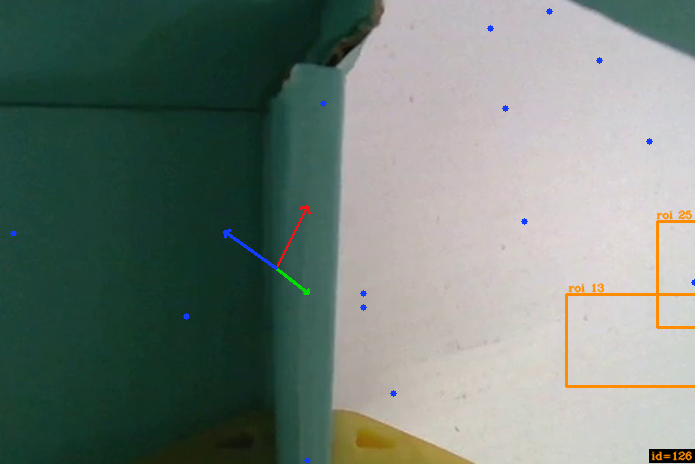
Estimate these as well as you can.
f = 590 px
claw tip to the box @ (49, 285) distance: 4.9 centimetres
